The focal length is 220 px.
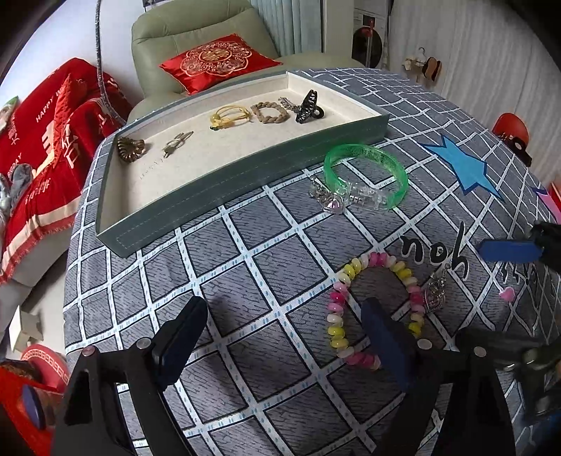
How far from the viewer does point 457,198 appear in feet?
0.525

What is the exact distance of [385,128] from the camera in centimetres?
19.2

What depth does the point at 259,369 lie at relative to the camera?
10.1 cm

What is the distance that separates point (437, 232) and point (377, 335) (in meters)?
0.109

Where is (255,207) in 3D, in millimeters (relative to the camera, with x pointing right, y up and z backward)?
(-21, 24, -161)

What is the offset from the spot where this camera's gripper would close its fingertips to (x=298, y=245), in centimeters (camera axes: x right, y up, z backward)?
(1.0, 3.1, -1.1)

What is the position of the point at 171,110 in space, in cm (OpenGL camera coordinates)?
(-16.0, 18.5, -23.9)

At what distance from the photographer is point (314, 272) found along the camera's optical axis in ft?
0.430

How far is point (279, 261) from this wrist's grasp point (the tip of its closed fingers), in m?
0.022

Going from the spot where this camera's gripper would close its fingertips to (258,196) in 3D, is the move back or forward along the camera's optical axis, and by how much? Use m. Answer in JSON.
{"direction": "forward", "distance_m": 0.037}

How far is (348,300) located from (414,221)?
87 mm

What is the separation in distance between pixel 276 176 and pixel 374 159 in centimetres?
9.8

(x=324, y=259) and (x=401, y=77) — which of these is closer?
(x=324, y=259)

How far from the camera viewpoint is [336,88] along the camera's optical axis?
224 millimetres

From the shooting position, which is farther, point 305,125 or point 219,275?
point 305,125

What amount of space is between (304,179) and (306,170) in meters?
0.013

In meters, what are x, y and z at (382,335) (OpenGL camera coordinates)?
(0.044, -0.042, -0.082)

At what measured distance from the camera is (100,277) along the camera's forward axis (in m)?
0.134

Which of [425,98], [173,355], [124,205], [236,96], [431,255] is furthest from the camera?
[425,98]

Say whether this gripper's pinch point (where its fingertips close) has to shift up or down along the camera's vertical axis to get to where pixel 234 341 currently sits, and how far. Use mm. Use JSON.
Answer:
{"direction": "down", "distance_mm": 23}

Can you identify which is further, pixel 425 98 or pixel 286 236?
pixel 425 98

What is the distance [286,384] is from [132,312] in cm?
11.5

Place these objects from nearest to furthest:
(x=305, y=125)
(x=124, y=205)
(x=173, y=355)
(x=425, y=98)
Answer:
(x=173, y=355) < (x=124, y=205) < (x=305, y=125) < (x=425, y=98)

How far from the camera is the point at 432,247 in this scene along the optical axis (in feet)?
0.442

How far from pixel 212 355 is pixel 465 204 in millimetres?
247

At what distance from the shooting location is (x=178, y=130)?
0.799 feet

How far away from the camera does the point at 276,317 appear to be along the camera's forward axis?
11.7 centimetres
